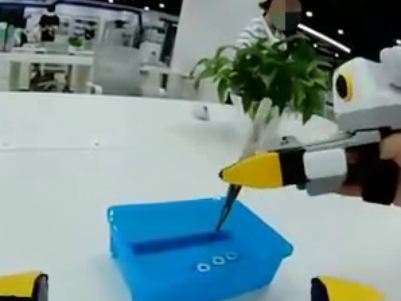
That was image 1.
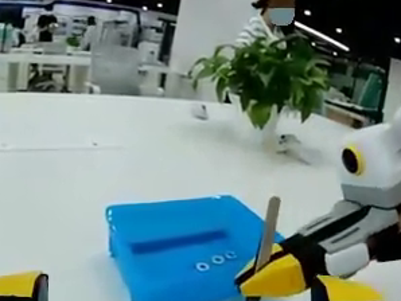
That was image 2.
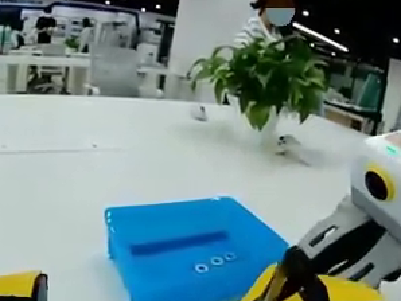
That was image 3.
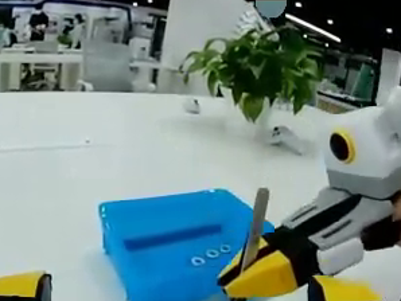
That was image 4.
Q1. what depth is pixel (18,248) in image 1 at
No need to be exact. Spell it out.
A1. Ten inches

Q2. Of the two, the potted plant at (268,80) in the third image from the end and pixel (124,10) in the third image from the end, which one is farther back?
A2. Pixel (124,10) in the third image from the end

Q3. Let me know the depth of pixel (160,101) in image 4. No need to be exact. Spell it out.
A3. Forty-four inches

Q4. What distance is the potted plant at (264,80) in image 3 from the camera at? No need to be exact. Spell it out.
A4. Twenty-six inches

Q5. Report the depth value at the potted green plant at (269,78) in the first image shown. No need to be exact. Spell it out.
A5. Twenty-six inches

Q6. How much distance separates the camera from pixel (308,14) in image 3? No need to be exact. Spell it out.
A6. One hundred eighty inches

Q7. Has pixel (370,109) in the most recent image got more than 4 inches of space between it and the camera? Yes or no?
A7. Yes

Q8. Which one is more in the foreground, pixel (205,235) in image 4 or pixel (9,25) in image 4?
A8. Pixel (205,235) in image 4

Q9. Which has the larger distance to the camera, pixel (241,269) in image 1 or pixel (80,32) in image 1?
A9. Pixel (80,32) in image 1

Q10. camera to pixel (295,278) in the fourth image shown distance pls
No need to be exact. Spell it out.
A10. Seven inches

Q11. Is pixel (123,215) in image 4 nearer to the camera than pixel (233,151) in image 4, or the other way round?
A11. Pixel (123,215) in image 4

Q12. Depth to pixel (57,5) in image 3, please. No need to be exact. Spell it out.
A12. One hundred sixty-six inches

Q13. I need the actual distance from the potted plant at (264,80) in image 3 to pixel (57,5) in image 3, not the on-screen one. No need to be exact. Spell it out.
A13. Two hundred two inches

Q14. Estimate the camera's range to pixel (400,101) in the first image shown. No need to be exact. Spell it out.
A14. Eight inches

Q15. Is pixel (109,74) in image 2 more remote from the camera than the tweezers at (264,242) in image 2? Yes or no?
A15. Yes

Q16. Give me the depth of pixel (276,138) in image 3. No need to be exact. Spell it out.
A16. Thirty-two inches

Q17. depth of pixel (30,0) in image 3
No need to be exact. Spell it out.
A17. One hundred fifty-seven inches

